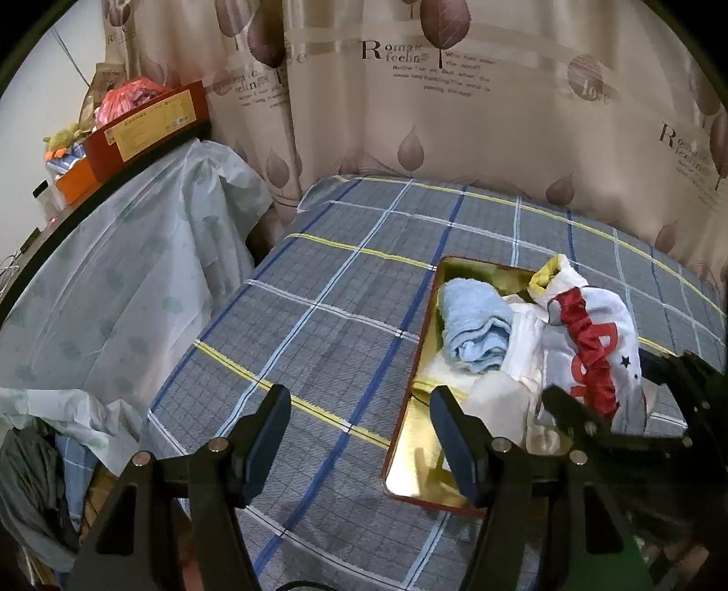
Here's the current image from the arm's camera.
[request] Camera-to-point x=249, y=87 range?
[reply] 13.6 inches
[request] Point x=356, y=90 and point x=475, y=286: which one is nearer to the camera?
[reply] point x=475, y=286
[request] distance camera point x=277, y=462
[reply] 8.1 inches
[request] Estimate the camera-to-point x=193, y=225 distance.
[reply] 23.7 inches
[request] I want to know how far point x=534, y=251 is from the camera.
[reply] 13.5 inches
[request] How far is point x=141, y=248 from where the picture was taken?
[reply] 20.0 inches
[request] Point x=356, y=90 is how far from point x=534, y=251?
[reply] 16.7 inches
